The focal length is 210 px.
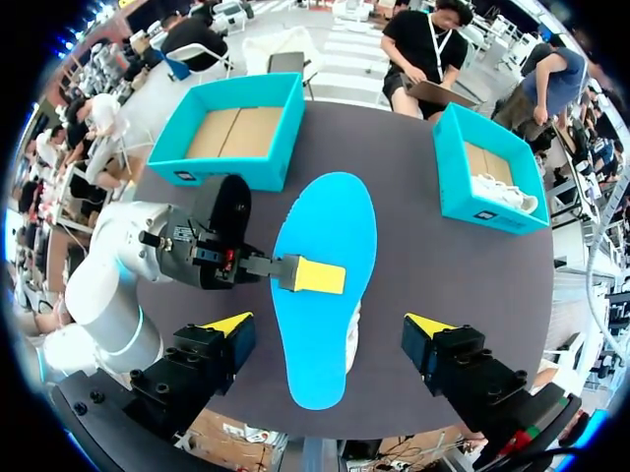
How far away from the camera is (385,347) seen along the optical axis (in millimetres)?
425

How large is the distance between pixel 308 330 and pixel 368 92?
203.0cm

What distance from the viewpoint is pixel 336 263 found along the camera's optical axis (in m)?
0.175

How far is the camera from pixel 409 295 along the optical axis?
44.8 centimetres

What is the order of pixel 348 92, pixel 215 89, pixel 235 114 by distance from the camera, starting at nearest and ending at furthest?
pixel 215 89 < pixel 235 114 < pixel 348 92

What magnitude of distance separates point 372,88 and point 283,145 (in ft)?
5.784

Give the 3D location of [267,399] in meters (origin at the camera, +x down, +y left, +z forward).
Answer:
(0.396, 0.156, 0.392)

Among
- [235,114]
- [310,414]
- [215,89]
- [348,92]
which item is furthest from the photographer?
[348,92]

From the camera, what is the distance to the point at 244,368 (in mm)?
407

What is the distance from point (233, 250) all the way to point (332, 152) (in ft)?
1.422

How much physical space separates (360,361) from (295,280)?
379 millimetres

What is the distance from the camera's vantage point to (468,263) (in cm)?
46.4

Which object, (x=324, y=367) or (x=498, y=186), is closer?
(x=324, y=367)

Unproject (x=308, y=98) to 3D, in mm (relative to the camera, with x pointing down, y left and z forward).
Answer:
(-1229, 179, 1467)

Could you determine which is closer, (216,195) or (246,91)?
(216,195)

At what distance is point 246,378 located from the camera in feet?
1.318

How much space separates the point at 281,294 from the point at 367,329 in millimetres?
330

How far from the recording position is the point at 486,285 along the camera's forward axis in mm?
453

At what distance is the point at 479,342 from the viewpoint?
60 mm

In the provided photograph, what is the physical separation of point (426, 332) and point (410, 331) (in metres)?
0.018

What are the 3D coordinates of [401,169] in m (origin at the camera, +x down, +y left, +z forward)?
(-0.192, -0.190, 0.504)

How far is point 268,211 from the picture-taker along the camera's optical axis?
1.561 ft
